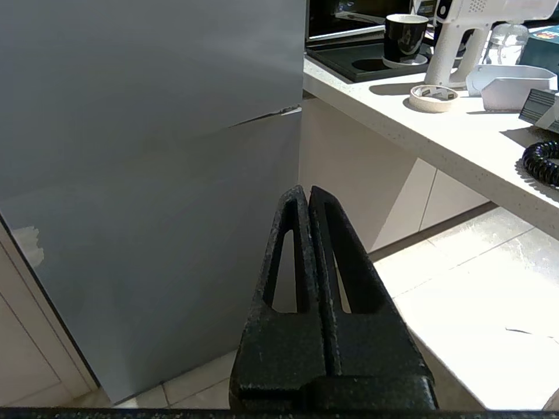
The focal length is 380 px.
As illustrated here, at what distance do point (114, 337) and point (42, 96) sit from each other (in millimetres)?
562

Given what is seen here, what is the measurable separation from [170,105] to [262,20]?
0.212 metres

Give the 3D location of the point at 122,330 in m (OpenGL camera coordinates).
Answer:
(-0.361, -0.280, -0.870)

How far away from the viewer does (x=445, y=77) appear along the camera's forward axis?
0.707 metres

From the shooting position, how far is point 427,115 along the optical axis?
62.6 cm

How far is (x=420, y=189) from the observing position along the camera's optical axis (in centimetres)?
129.6

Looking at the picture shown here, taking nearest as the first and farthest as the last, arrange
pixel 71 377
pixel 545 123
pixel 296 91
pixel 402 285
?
1. pixel 545 123
2. pixel 296 91
3. pixel 71 377
4. pixel 402 285

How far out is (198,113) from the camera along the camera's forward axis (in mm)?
674

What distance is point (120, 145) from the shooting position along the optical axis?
25.01 inches

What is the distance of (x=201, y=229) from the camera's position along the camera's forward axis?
81.8 cm

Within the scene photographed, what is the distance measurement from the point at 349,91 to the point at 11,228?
63.9 cm

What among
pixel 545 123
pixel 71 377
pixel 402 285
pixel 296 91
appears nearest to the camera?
pixel 545 123

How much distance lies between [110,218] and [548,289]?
1.461m

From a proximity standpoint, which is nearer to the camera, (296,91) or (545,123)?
(545,123)

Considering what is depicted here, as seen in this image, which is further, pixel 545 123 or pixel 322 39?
pixel 322 39

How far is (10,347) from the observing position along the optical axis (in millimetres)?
834

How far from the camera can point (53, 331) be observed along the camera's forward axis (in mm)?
869

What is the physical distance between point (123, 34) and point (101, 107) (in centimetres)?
11.6

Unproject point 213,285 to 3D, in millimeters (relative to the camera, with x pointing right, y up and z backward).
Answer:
(-161, -186, -935)

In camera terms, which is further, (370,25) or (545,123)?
(370,25)

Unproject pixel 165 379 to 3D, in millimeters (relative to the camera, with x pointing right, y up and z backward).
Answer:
(-317, -474, -1054)

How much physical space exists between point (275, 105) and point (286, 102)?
25mm

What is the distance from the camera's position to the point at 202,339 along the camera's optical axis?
103.5 centimetres
